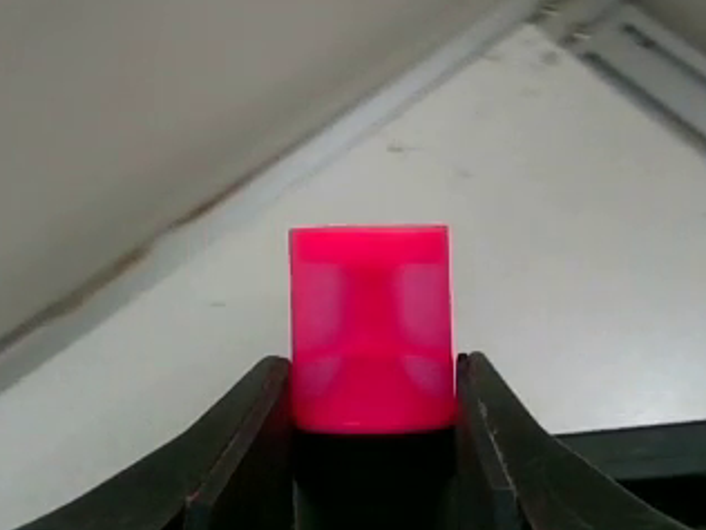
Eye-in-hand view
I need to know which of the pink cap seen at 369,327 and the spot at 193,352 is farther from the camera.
The spot at 193,352.
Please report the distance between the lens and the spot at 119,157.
Roughly 47.8 cm.
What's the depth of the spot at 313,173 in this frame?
Roughly 49.6 cm.
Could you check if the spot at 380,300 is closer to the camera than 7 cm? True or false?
False.
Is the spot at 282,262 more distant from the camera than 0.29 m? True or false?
True.
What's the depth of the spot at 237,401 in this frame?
Roughly 12.1 cm.
